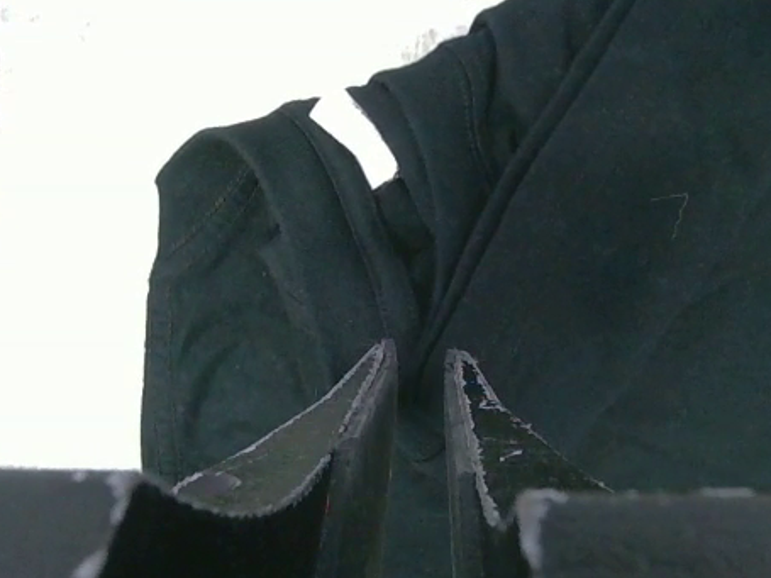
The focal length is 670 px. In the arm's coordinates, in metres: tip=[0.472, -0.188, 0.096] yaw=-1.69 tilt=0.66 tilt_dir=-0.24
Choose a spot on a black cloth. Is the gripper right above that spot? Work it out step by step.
Black cloth: pixel (721, 212)
Going straight down, the gripper lands at: (414, 314)
Error right in the picture ≈ 0.089 m
Error up in the picture ≈ 0.028 m
Picture right, in the arm's axes = (cos(yaw), sin(yaw)) = (cos(-1.69), sin(-1.69)) = (-0.119, -0.993)
Picture up, in the arm's axes = (-sin(yaw), cos(yaw)) = (0.993, -0.119)
Move = error right × picture right + error up × picture up = 0.089 × (-0.119, -0.993) + 0.028 × (0.993, -0.119) = (0.017, -0.092) m
New position = tip + move = (0.472, -0.188) + (0.017, -0.092) = (0.489, -0.280) m
Distance to move = √(0.017² + (-0.092)²) = 0.094 m
Lined up (within 0.02 m)? 0.094 ≥ 0.02, so no
